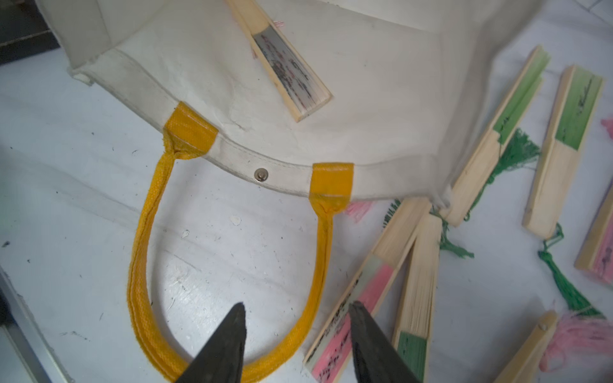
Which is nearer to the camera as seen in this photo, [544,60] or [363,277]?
[363,277]

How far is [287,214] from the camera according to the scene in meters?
0.215

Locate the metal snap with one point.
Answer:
(261, 175)

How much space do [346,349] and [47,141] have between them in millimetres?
351

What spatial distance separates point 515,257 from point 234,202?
0.286 meters

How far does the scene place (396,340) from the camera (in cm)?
19.0

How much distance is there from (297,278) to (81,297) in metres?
0.193

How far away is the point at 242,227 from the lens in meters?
0.211

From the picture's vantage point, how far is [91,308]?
19.0 cm

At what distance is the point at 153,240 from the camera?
205 mm

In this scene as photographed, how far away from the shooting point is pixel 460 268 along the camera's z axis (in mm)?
210

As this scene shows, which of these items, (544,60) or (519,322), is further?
(544,60)

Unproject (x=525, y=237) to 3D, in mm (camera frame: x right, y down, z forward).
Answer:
(232, 44, 219)

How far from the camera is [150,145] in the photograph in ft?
0.746

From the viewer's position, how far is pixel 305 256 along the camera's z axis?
0.207 metres

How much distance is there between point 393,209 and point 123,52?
0.256m

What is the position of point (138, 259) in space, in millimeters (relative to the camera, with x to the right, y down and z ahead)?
(-145, 57, 192)
